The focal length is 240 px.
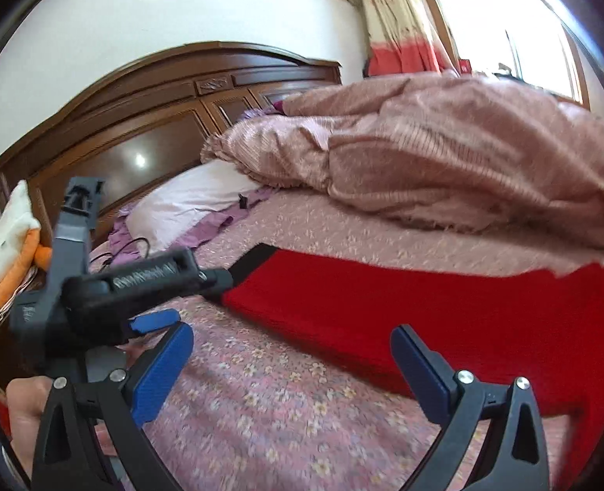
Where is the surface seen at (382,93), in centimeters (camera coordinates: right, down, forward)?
(21.7, -40.4, 51.6)

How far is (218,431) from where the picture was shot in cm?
11.9

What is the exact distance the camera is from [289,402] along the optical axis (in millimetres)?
136

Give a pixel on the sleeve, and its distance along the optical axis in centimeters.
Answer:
(378, 297), 19.0 centimeters

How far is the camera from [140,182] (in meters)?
0.640

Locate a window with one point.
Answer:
[514, 37]

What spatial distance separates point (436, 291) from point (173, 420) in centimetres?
23.7

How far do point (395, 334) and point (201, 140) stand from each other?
918 mm

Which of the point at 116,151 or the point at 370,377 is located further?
the point at 116,151

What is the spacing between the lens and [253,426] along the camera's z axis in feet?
0.401

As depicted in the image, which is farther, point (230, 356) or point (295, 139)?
point (295, 139)

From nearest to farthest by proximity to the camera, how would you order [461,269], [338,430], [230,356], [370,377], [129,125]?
[338,430] < [370,377] < [230,356] < [461,269] < [129,125]

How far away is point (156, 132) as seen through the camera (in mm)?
683

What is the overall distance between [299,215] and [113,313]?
31.3 cm

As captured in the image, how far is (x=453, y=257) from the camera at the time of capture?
8.54 inches

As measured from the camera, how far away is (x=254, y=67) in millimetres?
986

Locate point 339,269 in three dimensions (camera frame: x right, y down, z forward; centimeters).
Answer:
(3.7, 2.4, 23.4)

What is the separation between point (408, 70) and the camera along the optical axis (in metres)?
1.512

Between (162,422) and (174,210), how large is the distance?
1.344ft

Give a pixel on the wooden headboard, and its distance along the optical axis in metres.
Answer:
(144, 119), 0.656 metres
